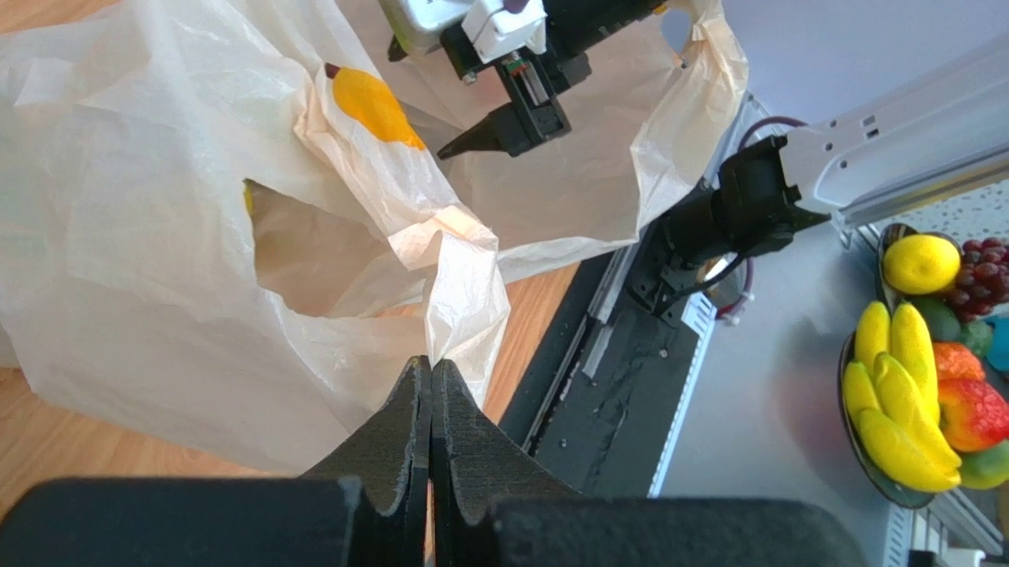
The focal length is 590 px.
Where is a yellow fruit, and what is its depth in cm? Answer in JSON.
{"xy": [922, 258], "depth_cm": 74.7}
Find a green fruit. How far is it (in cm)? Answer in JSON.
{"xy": [942, 320], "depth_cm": 73.7}
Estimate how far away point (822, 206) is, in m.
0.471
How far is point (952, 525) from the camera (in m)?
0.730
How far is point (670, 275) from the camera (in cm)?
57.9
